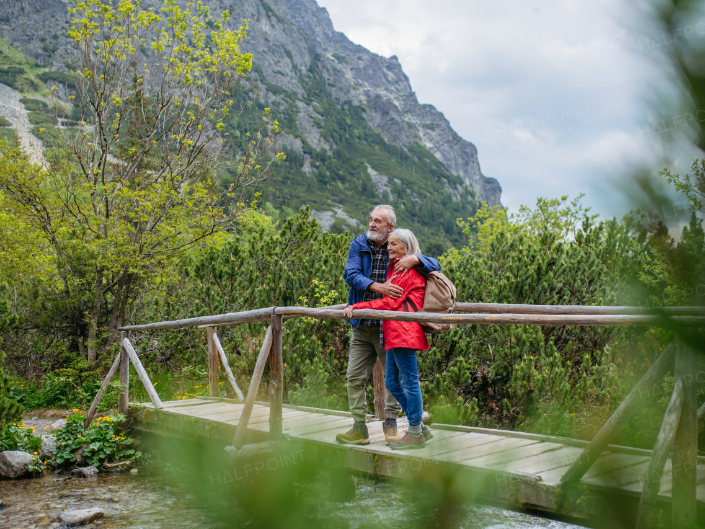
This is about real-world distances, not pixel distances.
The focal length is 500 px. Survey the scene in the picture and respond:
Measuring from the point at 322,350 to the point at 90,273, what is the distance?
5051mm

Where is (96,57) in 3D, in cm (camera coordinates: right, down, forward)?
(-487, -392, 955)

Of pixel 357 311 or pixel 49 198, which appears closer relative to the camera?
pixel 357 311

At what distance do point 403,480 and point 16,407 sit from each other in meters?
4.93

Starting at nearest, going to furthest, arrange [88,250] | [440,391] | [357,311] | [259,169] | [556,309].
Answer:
1. [357,311]
2. [556,309]
3. [440,391]
4. [88,250]
5. [259,169]

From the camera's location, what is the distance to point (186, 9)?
10.4 m

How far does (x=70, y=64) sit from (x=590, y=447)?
11124mm

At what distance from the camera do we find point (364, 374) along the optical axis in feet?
13.2

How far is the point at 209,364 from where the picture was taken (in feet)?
21.8

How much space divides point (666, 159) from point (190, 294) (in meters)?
9.33

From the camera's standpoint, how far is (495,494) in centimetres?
281

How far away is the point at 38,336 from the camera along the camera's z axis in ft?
31.4

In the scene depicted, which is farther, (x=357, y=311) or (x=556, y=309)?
(x=556, y=309)

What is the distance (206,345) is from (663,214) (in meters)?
7.86

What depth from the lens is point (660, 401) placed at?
2.63 metres

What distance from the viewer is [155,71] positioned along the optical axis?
399 inches

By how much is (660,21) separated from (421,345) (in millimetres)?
2830

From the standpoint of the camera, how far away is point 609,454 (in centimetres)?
105

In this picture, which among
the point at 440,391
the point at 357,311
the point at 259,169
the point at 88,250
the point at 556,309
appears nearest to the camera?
the point at 357,311

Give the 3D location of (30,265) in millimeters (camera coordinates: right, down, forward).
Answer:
(-6495, 14, 10104)

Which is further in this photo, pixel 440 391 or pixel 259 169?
pixel 259 169

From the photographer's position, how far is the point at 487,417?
5981mm

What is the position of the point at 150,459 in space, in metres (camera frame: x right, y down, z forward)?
(-2.46, 2.37, 6.11)
